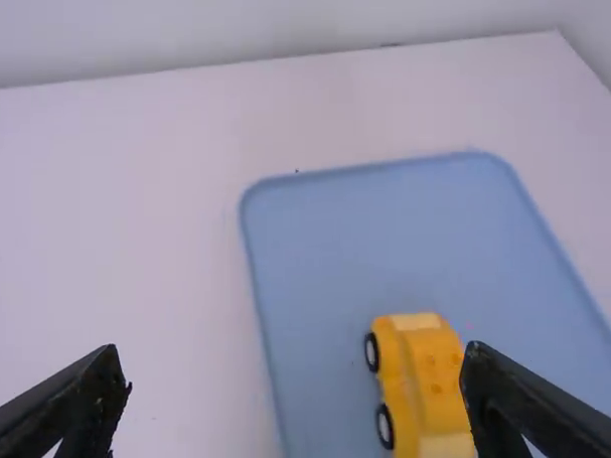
Input: Whether the yellow taxi located at (425,378) is to the gripper's right. (yes/no)
Output: yes
Input: How far in front of the tool tip does the yellow taxi located at (425,378) sit along the gripper's pointing direction, ignoring sideways offset, in centimetres?
Output: Still 9.8 cm.
Input: State the up/down offset of the yellow taxi located at (425,378) from the gripper's pointing line in the gripper's own frame. Answer in centimetres.
Output: That's 11.2 cm down, gripper frame.
